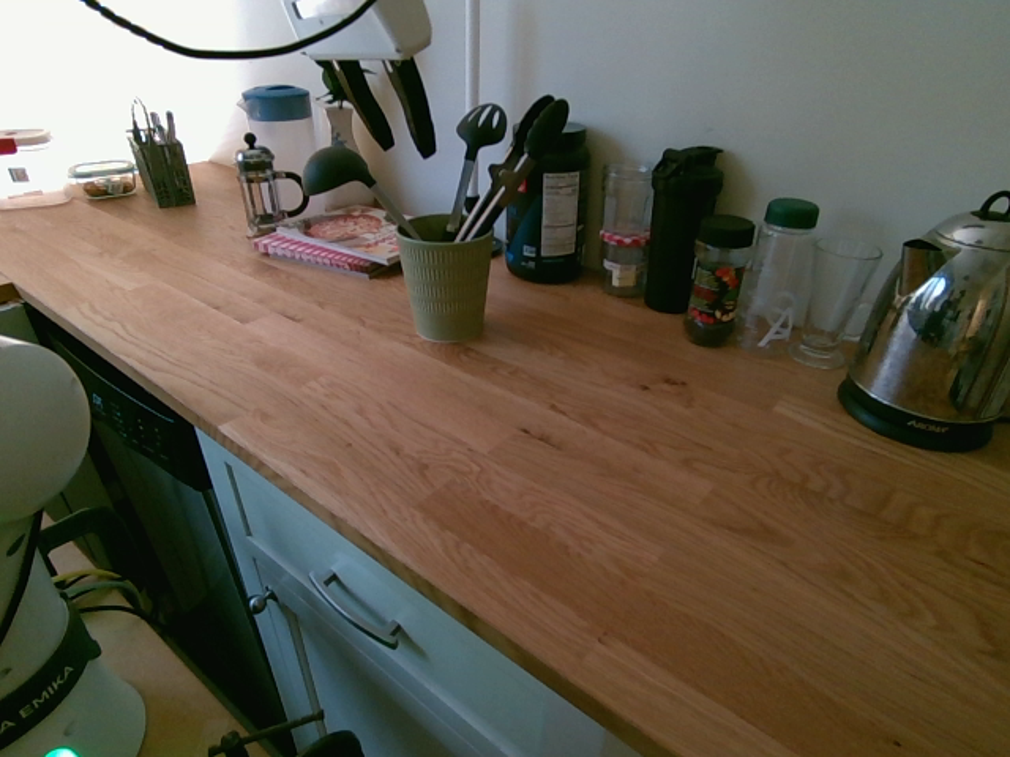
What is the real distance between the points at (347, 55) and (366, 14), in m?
0.076
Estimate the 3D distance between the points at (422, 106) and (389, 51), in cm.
7.0
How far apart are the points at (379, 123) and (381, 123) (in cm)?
0.2
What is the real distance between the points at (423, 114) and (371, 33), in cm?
8.5
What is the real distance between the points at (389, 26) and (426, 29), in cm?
3.4
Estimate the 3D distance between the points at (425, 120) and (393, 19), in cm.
10.9
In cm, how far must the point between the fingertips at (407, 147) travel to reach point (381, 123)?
4.3
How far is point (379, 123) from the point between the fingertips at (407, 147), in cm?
4.4
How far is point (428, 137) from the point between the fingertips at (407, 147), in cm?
4.8
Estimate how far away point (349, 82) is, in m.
0.627
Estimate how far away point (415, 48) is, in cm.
51.3
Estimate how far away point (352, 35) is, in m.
0.548
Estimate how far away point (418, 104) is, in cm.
58.2
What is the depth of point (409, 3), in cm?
49.7
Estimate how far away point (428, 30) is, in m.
0.513
